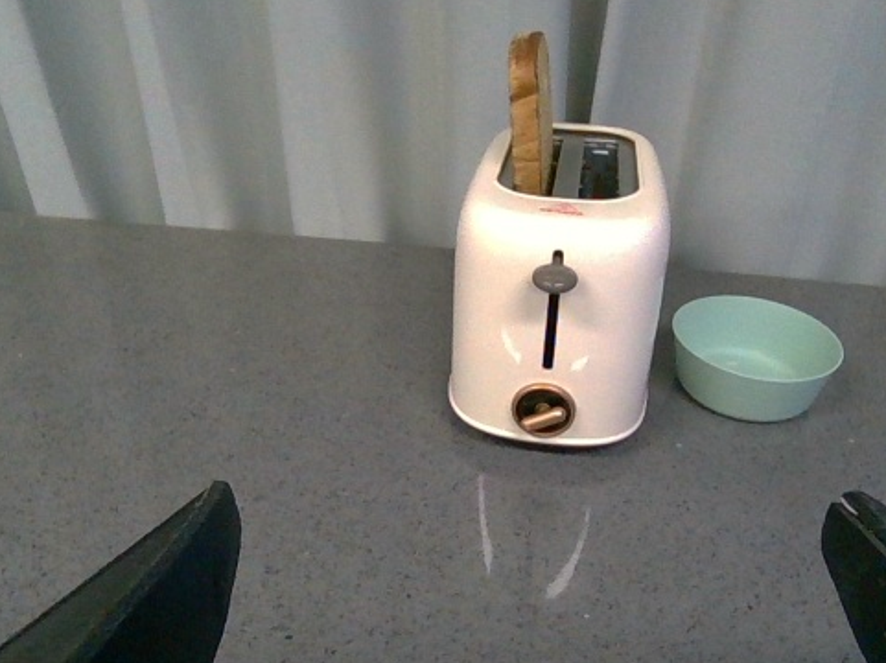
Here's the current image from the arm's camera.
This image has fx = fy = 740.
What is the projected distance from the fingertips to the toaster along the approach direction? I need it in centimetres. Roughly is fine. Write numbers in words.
twenty-eight centimetres
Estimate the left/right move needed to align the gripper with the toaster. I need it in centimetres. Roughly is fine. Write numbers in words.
five centimetres right
